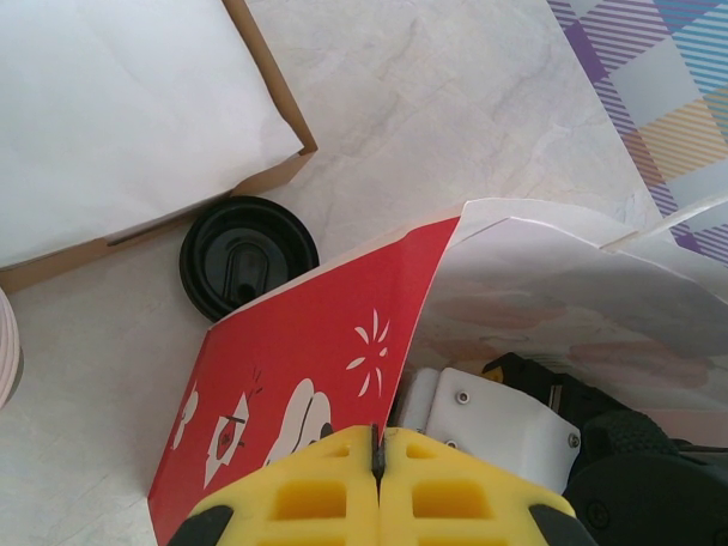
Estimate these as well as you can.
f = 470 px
From the wrist camera's view, on which side of the gripper, right or left, could another object sit without sharing the black lid's side? Answer: Right
For the black lid to switch to the other side of the gripper, must it move right or left in the camera's view? Answer: Right
